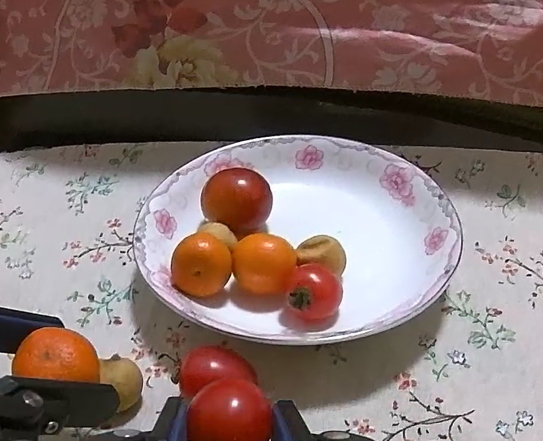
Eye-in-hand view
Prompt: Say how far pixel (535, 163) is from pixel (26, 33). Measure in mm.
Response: 442

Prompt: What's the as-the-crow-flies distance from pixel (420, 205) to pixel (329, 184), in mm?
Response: 68

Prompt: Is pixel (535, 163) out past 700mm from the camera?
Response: no

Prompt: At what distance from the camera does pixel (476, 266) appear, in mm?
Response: 282

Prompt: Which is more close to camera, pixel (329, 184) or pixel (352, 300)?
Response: pixel (352, 300)

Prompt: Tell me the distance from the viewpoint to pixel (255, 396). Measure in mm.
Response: 138

